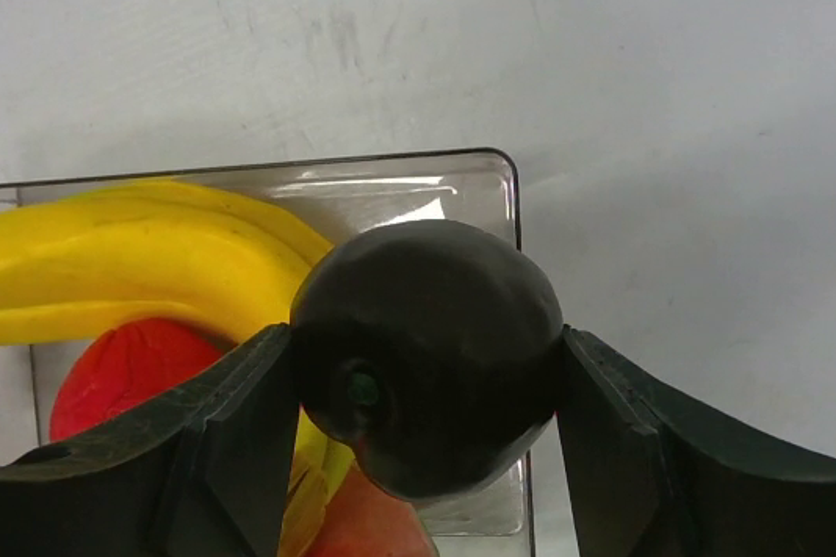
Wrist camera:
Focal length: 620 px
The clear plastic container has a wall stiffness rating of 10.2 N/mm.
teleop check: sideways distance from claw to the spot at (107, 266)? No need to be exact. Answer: left by 10 cm
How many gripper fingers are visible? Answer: Two fingers
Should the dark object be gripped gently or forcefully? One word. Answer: Gently
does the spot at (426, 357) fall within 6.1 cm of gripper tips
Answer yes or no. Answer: yes
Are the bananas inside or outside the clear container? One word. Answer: Inside
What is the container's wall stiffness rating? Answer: 10.2 N/mm
